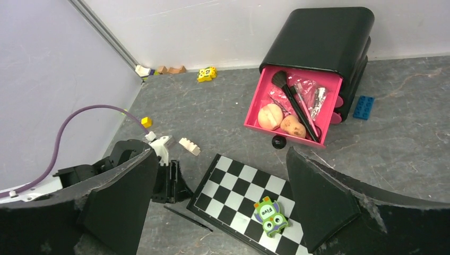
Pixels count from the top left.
<question>Should the operator aim the camera further right or left to frame the pink tray at [327, 79] in the middle?</question>
<answer>right</answer>
<question>Looking at this photo directly, which side of the picture is the pink tray at [327, 79] on, left or right?</question>
<answer>right</answer>
